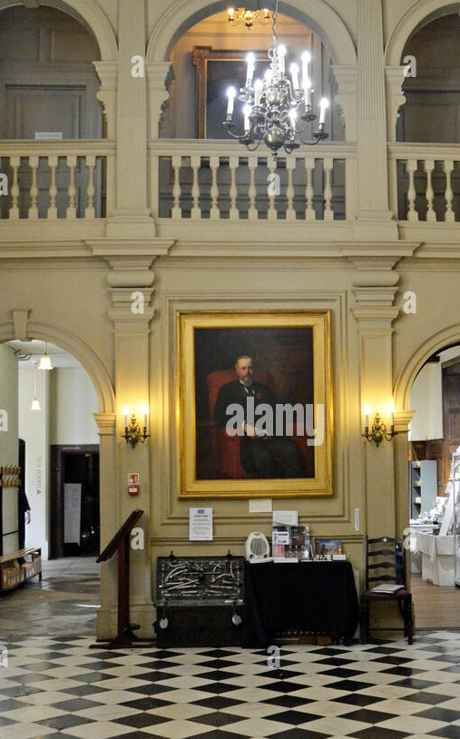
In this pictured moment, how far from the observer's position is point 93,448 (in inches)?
812

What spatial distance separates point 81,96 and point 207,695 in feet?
24.9

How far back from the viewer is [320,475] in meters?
9.71

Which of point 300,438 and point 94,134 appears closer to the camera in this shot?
point 300,438

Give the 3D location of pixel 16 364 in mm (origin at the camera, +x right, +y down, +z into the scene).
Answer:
(-3809, -70, 17476)

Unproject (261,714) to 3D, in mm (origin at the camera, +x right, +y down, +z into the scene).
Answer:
(215, 2372, 6412)

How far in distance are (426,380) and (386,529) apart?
10551 millimetres

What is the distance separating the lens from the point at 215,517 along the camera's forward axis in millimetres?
9683

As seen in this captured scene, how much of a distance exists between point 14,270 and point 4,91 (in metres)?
2.87

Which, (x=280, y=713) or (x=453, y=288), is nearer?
(x=280, y=713)

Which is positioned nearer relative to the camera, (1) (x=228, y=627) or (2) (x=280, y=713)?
(2) (x=280, y=713)

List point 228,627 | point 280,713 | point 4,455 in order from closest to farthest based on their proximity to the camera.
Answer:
point 280,713 < point 228,627 < point 4,455

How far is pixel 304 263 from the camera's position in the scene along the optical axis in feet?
33.0

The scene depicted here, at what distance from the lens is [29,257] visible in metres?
10.0

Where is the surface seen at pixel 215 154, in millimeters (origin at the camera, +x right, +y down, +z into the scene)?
(-142, -2199, 10198)

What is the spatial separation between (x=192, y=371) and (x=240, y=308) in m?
0.83

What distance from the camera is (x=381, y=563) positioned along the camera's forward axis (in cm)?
965

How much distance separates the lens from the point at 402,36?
1045 centimetres

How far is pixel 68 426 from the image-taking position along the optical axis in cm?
2090

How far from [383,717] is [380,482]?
367 cm

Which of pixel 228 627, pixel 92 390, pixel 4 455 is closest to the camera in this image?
pixel 228 627

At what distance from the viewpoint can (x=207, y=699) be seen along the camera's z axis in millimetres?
6919

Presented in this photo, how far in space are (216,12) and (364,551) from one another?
19.7 feet
